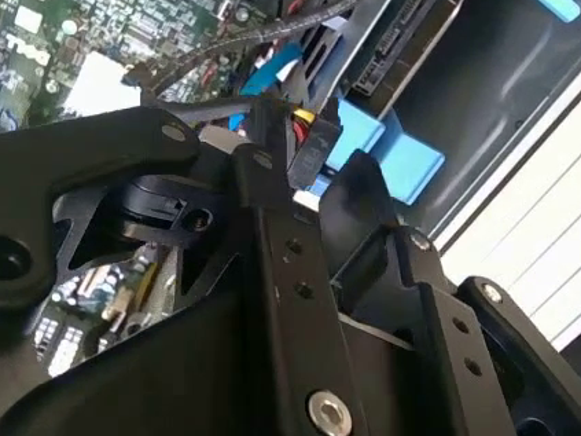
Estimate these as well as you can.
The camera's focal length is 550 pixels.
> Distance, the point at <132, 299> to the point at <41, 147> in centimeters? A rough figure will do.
about 35 cm
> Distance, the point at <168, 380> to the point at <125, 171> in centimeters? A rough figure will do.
about 4 cm
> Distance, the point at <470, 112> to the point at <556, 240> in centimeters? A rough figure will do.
about 24 cm
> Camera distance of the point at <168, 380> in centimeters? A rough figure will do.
about 7 cm
